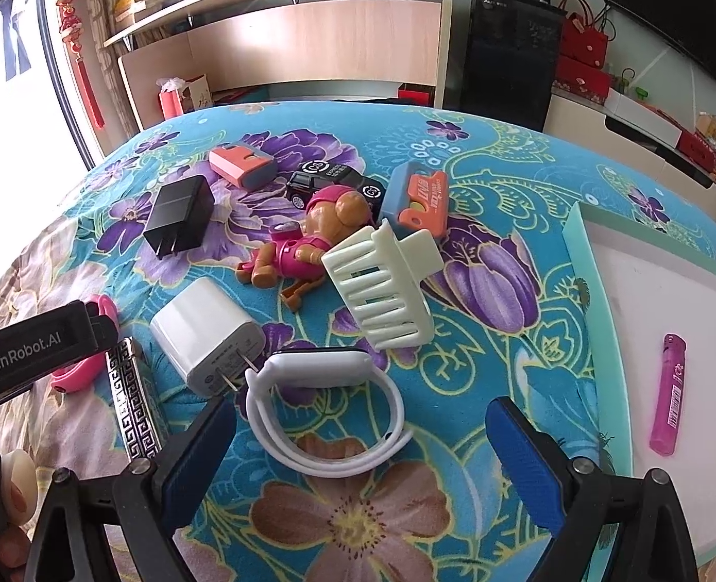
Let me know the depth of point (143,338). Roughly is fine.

Roughly 6 inches from the viewpoint.

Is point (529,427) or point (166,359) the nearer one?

Point (529,427), I think.

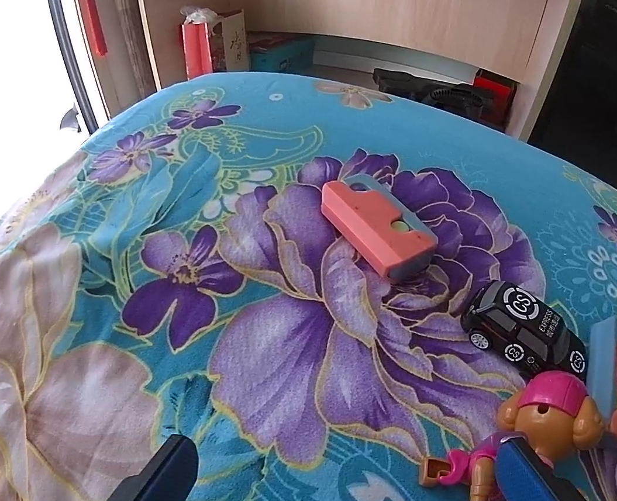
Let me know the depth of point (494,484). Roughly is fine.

Roughly 4 inches from the viewpoint.

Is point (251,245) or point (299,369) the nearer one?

Point (299,369), I think.

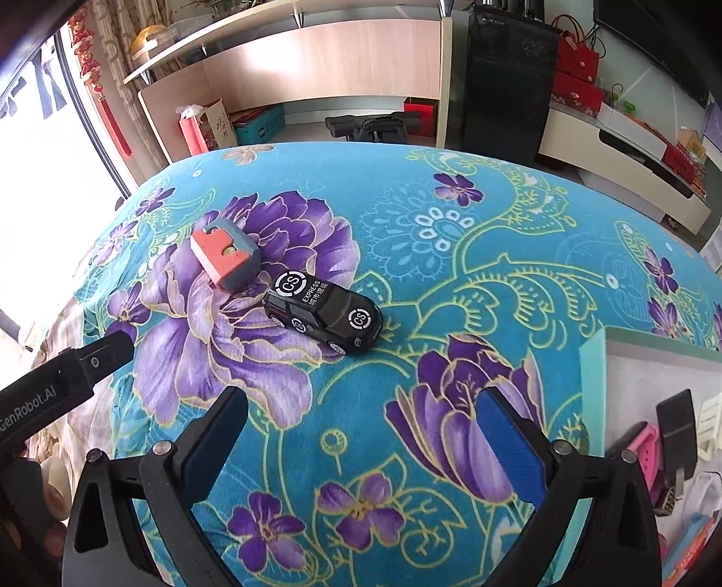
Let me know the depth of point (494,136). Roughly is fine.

Roughly 33 inches from the viewpoint.

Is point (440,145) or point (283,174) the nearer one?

Point (283,174), I think.

